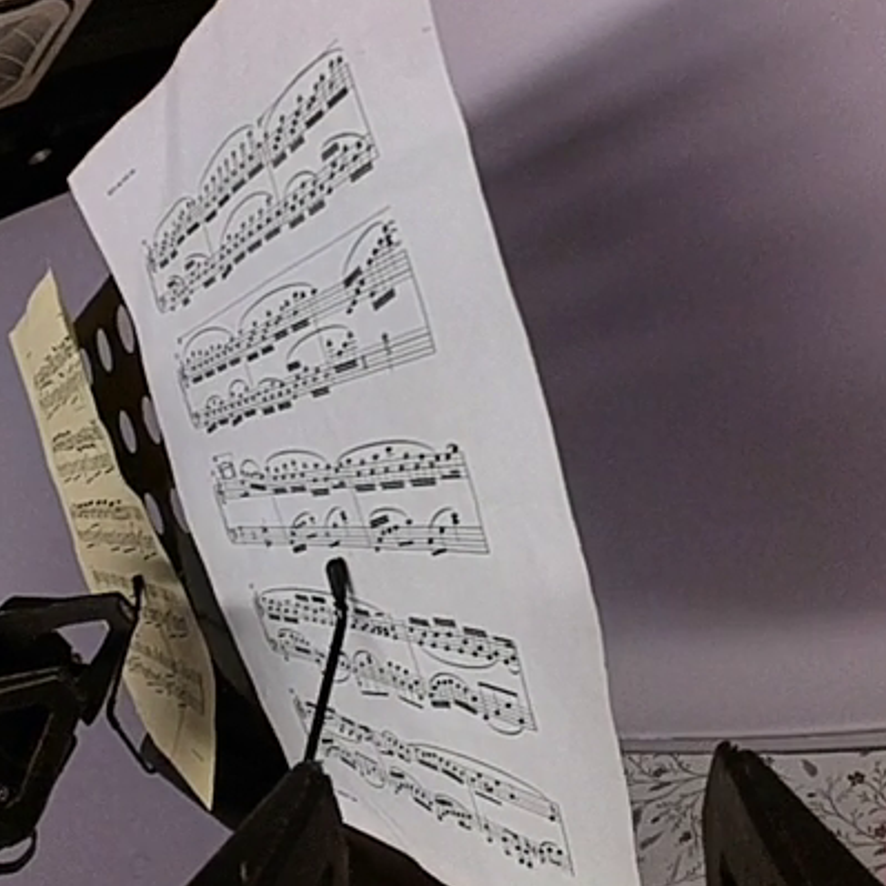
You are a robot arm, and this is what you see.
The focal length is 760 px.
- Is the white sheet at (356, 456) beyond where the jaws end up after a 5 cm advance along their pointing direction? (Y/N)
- Y
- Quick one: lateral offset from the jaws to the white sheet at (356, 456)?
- 4.3 cm left
